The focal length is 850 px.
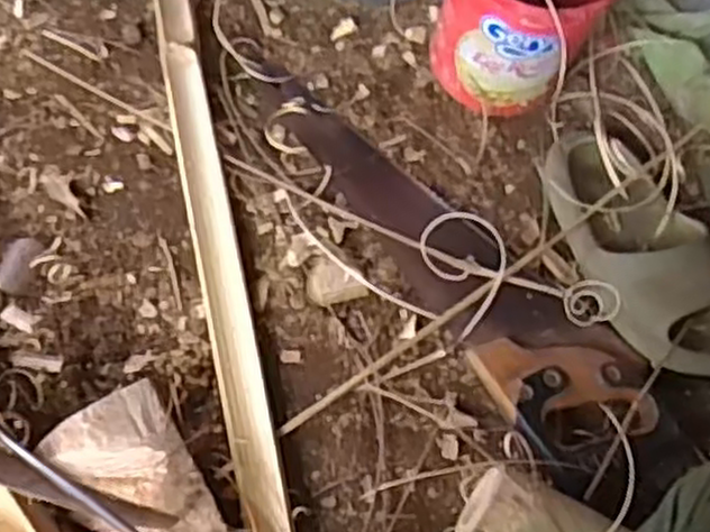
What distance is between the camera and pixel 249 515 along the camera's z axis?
655mm

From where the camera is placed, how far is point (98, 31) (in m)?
0.838

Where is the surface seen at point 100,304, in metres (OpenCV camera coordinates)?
(-0.219, 0.033, 0.726)

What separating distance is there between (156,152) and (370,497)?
1.217 feet

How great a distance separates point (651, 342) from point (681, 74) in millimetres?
272

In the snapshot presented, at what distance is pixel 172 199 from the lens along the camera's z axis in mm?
776

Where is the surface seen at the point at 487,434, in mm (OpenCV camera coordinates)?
(108, 140, 704)

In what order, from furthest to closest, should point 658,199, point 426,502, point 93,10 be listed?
point 93,10
point 658,199
point 426,502

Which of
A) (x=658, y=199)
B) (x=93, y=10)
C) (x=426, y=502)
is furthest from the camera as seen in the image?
(x=93, y=10)

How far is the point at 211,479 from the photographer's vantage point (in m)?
0.673

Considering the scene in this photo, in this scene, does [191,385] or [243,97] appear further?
[243,97]

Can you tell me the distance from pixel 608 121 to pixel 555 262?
15.9cm

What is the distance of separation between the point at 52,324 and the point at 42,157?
6.57 inches

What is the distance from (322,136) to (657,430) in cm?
39.2

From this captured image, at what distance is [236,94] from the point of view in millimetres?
825

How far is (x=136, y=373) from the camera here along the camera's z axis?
707 mm

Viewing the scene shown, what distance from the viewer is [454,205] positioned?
0.785 metres

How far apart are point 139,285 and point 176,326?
5.0 centimetres

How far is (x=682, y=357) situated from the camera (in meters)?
0.715

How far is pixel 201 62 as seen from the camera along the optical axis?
0.817 meters

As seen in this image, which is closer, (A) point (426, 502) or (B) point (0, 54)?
(A) point (426, 502)

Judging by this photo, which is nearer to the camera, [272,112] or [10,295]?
[10,295]

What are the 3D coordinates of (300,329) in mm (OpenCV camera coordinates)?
(-48, 55, 736)
